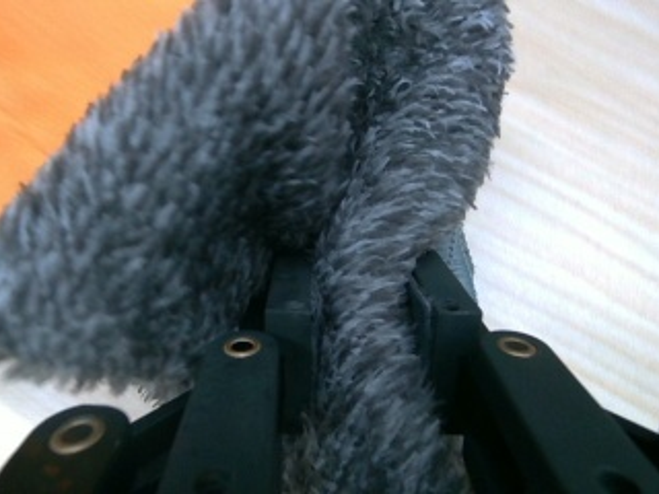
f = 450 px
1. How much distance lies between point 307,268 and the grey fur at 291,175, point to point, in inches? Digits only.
0.8
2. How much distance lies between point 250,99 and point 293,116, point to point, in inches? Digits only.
0.3
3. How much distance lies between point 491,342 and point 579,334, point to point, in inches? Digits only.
4.7
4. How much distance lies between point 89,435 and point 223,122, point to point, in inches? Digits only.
2.1
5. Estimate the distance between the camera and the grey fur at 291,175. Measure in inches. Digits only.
3.5
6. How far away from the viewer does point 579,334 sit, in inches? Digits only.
6.7
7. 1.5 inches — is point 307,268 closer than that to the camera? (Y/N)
N
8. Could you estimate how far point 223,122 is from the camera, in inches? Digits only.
3.0
